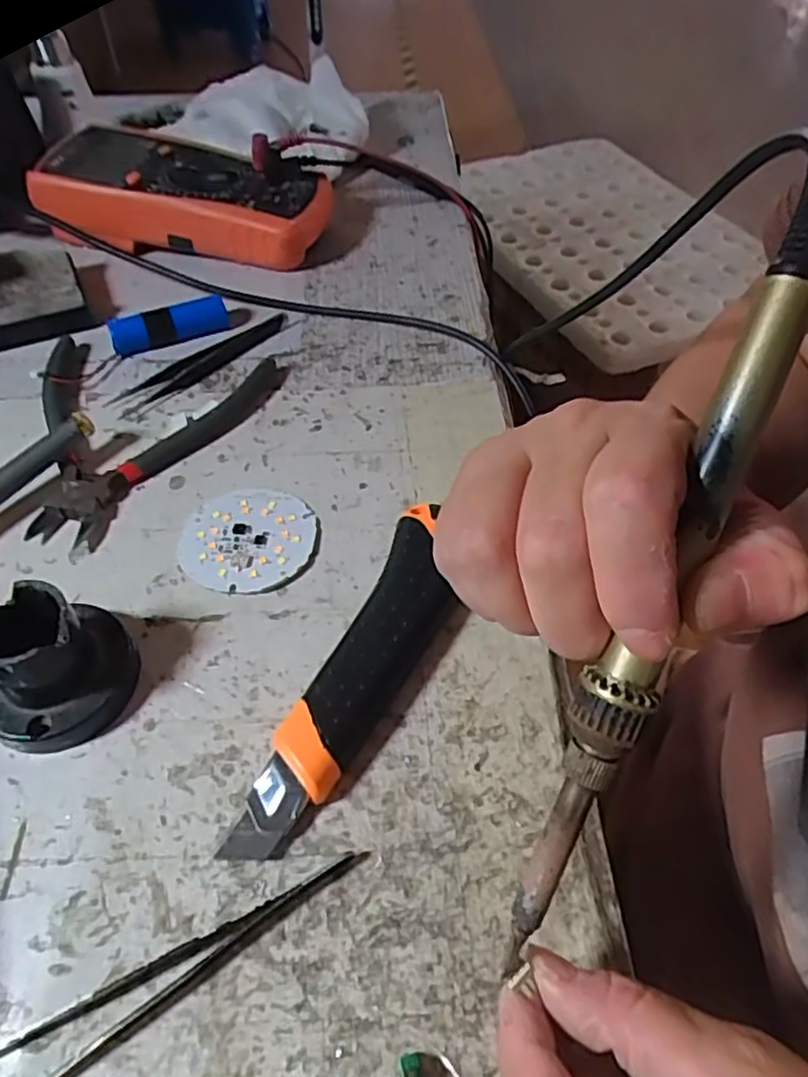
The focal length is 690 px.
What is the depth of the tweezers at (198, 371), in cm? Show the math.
Edges: (114, 402), (286, 316)
Actual size across the view ≈ 10.7 cm
Apparent size = sqrt((286 - 114)^2 + (402 - 316)^2) = 192 px
Depth = focal length * actual size / apparent size = 690 * 10.7 / 192 = 38.5 cm
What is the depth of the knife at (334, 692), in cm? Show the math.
Edges: (438, 506), (231, 860)
Actual size across the view ≈ 15.6 cm
Apparent size = sqrt((438 - 231)^2 + (860 - 506)^2) = 410 px
Depth = focal length * actual size / apparent size = 690 * 15.6 / 410 = 26.3 cm
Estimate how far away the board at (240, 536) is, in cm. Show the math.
Edges: (178, 541), (319, 540)
Actual size across the view ≈ 6.4 cm
Apparent size = sqrt((319 - 178)^2 + (541 - 540)^2) = 141 px
Depth = focal length * actual size / apparent size = 690 * 6.4 / 141 = 31.3 cm
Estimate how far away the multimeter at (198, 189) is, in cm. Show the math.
Edges: (29, 169), (318, 237)
Actual size across the view ≈ 19.7 cm
Apparent size = sqrt((318 - 29)^2 + (237 - 169)^2) = 297 px
Depth = focal length * actual size / apparent size = 690 * 19.7 / 297 = 45.8 cm
